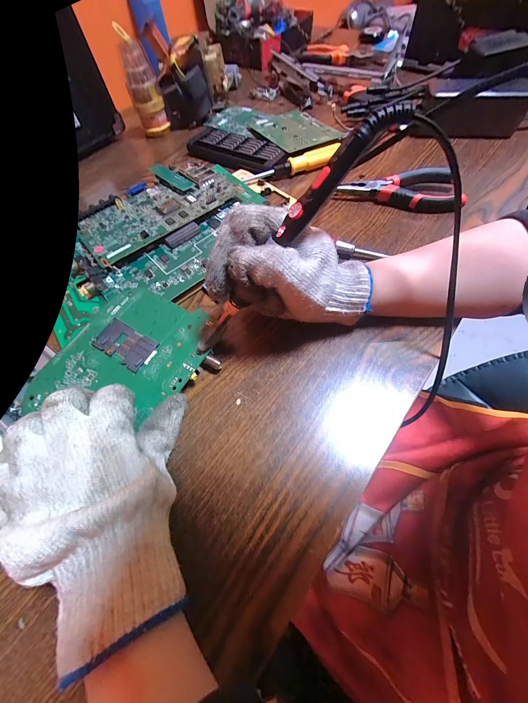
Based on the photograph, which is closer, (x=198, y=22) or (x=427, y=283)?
(x=427, y=283)

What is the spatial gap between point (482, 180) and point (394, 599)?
19.49 inches

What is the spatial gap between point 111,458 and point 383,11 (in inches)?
41.57

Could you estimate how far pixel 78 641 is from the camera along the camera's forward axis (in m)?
0.122

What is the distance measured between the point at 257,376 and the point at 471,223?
30.2 cm

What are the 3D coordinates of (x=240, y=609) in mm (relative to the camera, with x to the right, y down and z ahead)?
(-14, 150, 157)

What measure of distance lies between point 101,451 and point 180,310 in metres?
0.134

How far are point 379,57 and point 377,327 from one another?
596mm

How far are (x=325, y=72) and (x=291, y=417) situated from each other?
0.586 m

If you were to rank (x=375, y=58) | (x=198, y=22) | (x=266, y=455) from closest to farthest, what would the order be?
(x=266, y=455), (x=375, y=58), (x=198, y=22)

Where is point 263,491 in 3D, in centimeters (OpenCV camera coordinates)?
(-0.1, 9.9, 19.2)

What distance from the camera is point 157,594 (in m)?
0.136

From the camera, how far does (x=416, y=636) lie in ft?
0.867

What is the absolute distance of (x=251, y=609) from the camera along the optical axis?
15.8cm

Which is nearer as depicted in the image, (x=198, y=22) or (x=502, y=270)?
(x=502, y=270)

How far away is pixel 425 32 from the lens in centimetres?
43.2

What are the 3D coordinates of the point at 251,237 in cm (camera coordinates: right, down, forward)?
(-0.8, -7.6, 18.0)

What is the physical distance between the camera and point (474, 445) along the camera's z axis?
307mm

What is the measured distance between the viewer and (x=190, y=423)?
21.8 centimetres

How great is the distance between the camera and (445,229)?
0.307 meters

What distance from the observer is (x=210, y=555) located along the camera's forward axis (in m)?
0.173

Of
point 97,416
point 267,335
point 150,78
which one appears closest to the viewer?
point 97,416
